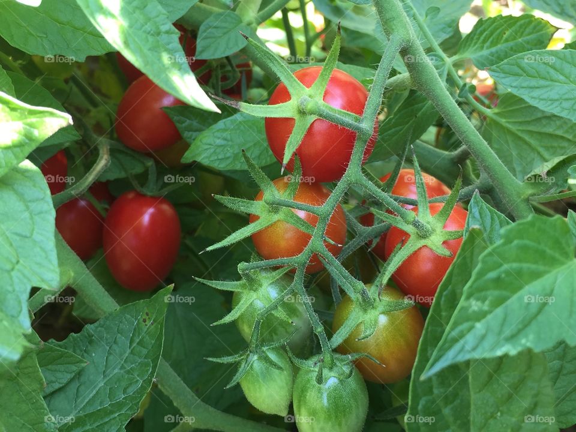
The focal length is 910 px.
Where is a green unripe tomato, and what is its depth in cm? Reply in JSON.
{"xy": [271, 320], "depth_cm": 26.0}
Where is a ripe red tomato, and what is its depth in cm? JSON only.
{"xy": [321, 133], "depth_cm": 24.8}
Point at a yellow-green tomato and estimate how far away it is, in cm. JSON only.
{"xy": [383, 339], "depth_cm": 25.8}
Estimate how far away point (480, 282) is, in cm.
20.6
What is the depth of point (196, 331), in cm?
33.8
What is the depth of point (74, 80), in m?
0.35
